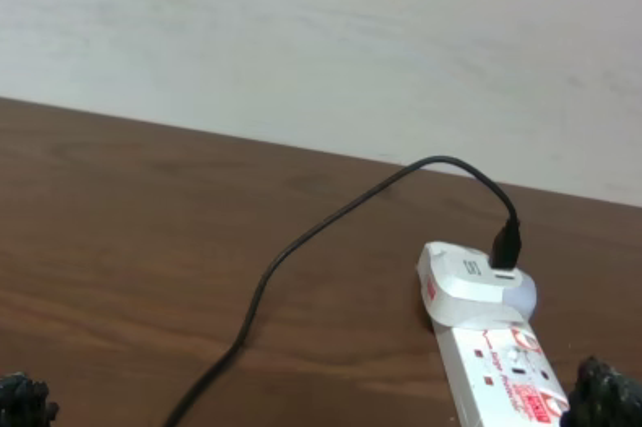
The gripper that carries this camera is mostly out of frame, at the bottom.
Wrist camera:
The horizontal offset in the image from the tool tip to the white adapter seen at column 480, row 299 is 12 cm to the right.
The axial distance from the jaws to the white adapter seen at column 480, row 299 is 22 cm.
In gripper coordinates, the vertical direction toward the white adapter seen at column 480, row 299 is down.
